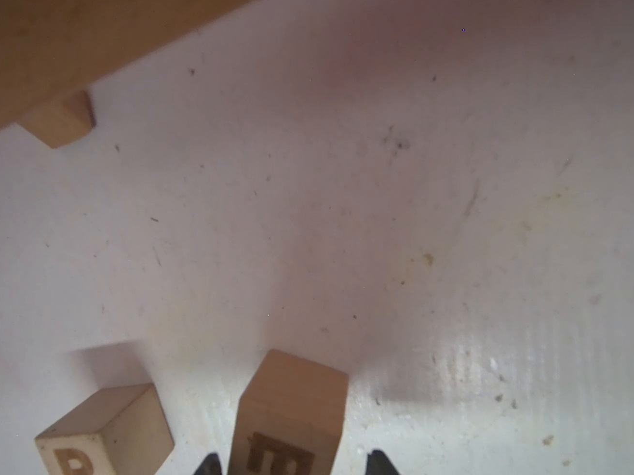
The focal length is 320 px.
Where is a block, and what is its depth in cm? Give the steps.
Position in the image: (292, 401)
Edge pixels: (236, 415), (338, 444)
Size in the image = sqrt((338 - 236)^2 + (444 - 415)^2) = 106 px
True size ≈ 3.1 cm
Depth = focal length * true size / size in the image = 320 * 3.1 / 106 = 9.4 cm
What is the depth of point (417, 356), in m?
0.110
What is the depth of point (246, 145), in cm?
10.4
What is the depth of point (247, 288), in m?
0.117
